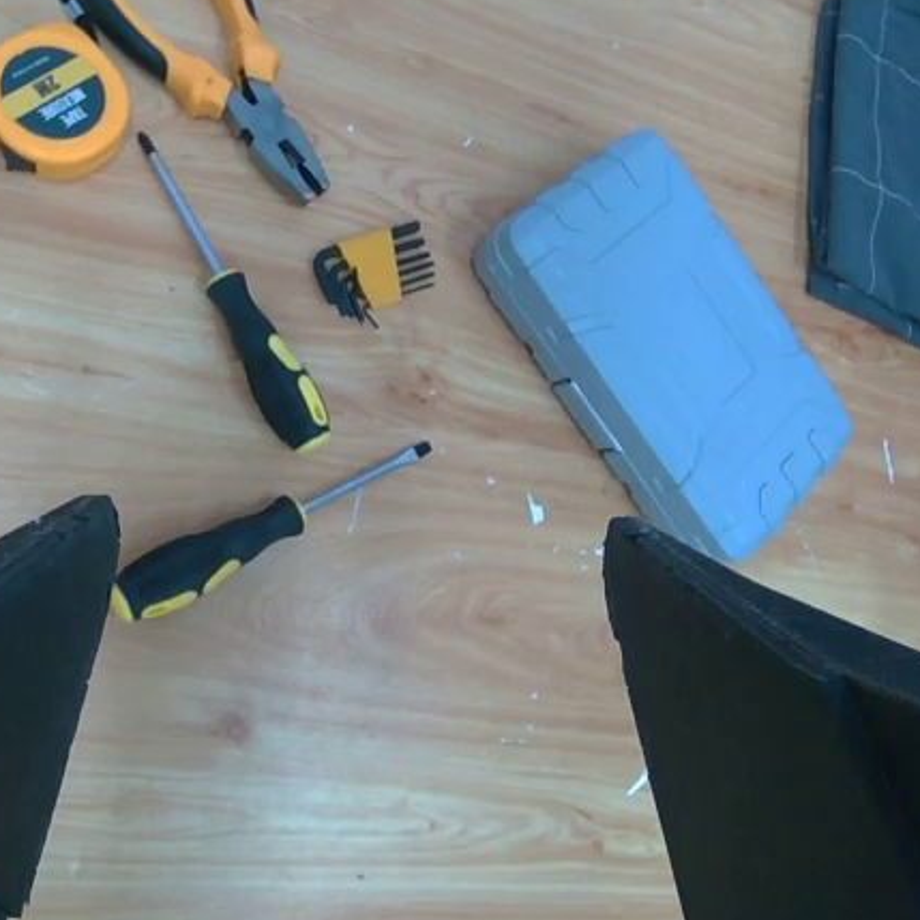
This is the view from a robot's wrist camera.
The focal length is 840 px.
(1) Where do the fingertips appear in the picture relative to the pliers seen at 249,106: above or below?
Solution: In the picture, the fingertips are below the pliers seen at 249,106.
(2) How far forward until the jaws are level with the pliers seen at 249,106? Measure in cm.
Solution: Looking down the gripper's axis, the fingertips are behind the pliers seen at 249,106 by 26.5 cm.
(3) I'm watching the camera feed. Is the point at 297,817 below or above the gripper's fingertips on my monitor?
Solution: The point at 297,817 appears below the gripper's fingertips in the camera image.
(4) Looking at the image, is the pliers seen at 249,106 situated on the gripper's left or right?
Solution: To grasp the pliers seen at 249,106, the jaws have to slide left.
